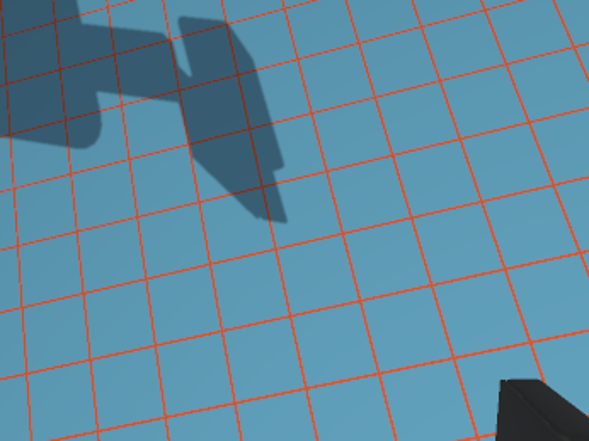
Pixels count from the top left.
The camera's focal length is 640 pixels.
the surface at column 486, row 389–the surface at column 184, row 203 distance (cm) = 10.9
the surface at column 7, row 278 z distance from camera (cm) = 21.3
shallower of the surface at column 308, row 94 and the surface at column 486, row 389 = surface at column 486, row 389
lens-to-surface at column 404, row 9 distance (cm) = 22.8
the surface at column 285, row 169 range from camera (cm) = 21.5
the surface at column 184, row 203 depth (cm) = 21.5
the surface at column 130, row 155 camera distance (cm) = 22.2
